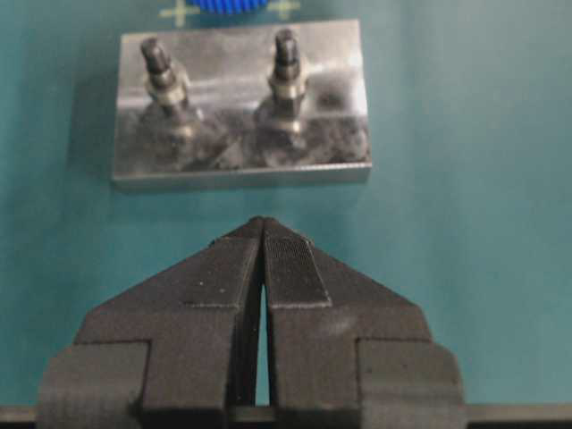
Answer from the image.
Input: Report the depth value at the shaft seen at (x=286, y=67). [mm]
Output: Approx. 294 mm.
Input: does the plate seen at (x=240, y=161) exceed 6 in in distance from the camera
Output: Yes.
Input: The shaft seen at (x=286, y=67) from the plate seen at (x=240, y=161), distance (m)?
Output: Approx. 0.059 m.
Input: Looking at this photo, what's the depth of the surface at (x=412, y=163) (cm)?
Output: Approx. 33.6 cm.
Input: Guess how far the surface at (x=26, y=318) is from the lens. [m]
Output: Approx. 0.320 m.
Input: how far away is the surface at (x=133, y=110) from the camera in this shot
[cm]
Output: Approx. 33.5 cm.
